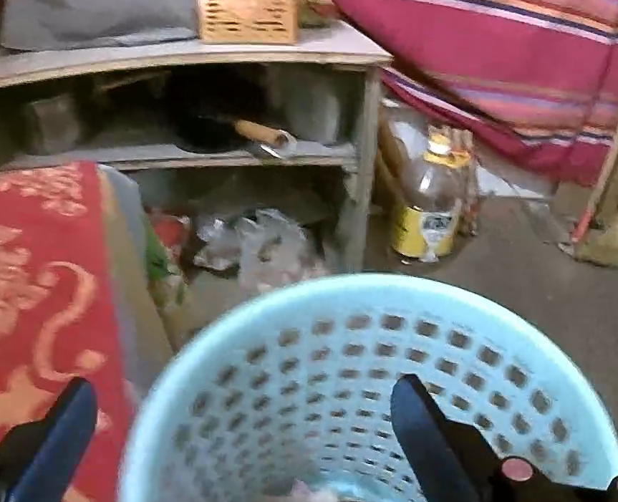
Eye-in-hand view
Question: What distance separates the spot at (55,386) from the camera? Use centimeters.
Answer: The depth is 20.5cm.

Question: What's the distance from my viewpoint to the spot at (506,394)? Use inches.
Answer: Around 10.2in.

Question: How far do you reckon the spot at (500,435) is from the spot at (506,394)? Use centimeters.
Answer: Estimated: 3.3cm.

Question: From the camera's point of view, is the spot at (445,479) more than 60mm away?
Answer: yes

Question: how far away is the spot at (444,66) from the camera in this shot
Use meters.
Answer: About 1.005m from the camera.

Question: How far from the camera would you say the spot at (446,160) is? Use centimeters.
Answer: That's 94.8cm.

